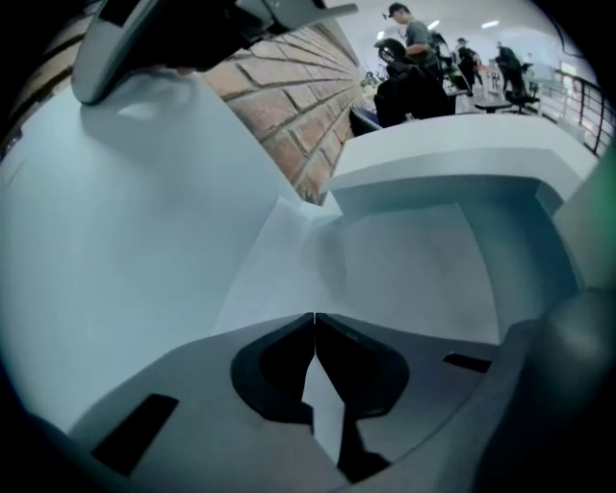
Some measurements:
the point at (377,148) distance from viewpoint = 243 mm.
camera range to the point at (238,165) = 115 mm.
the point at (278,149) observed depth = 153 mm.
depth at the point at (219,161) = 101 mm.
